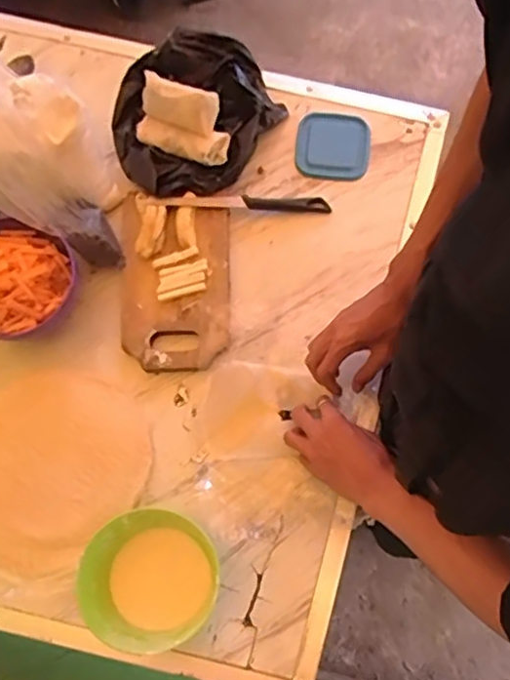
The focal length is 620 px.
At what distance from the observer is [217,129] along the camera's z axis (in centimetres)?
86.0

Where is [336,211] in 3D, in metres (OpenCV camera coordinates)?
(0.112, -0.166, 0.852)

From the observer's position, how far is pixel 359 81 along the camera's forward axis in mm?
1841

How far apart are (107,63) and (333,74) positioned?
1075 mm

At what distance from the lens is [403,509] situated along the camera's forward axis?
0.546m

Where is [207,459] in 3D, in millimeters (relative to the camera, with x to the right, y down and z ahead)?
(-57, 147, 753)

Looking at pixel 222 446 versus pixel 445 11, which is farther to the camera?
pixel 445 11

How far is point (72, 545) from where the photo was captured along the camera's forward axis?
0.727 meters

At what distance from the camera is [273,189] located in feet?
2.854

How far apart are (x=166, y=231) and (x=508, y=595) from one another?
623 millimetres

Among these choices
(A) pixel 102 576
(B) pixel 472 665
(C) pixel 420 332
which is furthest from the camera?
(B) pixel 472 665

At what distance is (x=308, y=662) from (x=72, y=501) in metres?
0.335

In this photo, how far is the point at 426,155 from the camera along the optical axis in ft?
2.838

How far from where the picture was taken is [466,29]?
180.1 centimetres

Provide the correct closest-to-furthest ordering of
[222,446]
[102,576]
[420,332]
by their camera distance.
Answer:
[420,332]
[102,576]
[222,446]

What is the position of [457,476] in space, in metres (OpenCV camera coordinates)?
(0.146, 0.098, 0.421)

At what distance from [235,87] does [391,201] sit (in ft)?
0.813

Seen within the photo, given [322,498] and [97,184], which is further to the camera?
[97,184]

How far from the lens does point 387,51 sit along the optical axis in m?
1.864

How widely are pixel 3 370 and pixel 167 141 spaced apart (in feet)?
1.161

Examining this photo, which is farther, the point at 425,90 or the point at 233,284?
the point at 425,90

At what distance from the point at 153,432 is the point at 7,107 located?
15.16 inches

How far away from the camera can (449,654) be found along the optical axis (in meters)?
1.260
